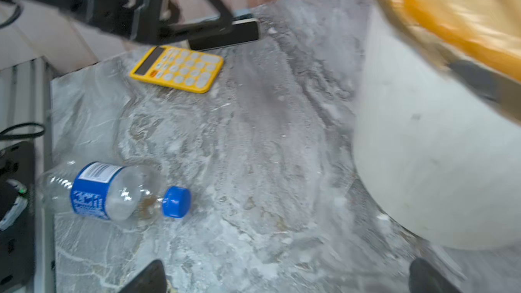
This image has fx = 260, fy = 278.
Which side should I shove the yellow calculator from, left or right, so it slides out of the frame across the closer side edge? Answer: Right.
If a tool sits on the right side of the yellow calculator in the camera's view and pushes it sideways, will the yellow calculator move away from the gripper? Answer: Yes.
